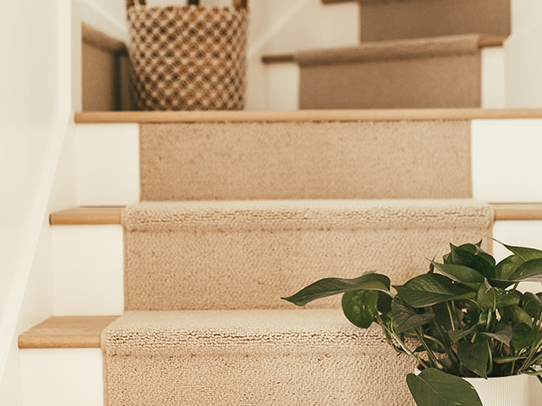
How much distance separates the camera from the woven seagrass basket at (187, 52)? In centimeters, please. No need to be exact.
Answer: roughly 290 centimeters
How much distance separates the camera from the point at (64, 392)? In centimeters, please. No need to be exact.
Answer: roughly 210 centimeters
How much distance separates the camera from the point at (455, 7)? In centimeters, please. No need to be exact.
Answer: roughly 362 centimeters
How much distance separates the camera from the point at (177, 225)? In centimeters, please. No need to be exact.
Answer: roughly 231 centimeters
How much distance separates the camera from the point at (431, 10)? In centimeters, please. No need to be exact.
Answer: roughly 370 centimeters
